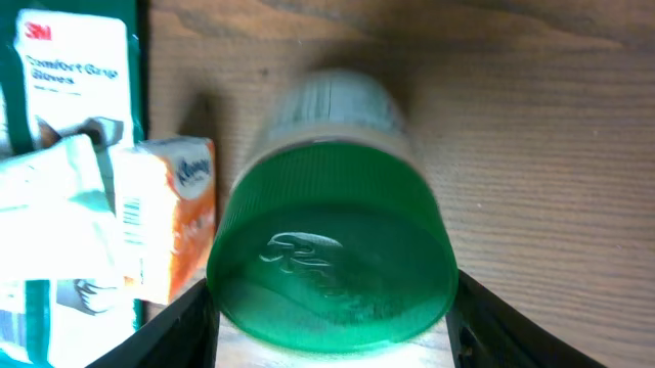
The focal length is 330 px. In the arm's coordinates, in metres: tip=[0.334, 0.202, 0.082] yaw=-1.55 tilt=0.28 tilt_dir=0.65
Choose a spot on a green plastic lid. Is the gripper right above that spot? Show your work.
Green plastic lid: pixel (333, 257)
Going straight down, the gripper lands at: (323, 304)
Offset right in the image ≈ 0.003 m
Offset up in the image ≈ 0.019 m
Image right, in the arm's axes = (cos(yaw), sin(yaw)) = (cos(-1.55), sin(-1.55)) = (0.021, -1.000)
Image up, in the arm's axes = (-sin(yaw), cos(yaw)) = (1.000, 0.021)
Move = offset right * image right + offset up * image up = 0.003 * (0.021, -1.000) + 0.019 * (1.000, 0.021) = (0.019, -0.003) m
Target = tip + move = (0.334, 0.202) + (0.019, -0.003) = (0.353, 0.199) m
Length of the move = sqrt(0.019^2 + (-0.003)^2) = 0.019 m
Lined up (within 0.02 m)? 0.019 < 0.02, so yes
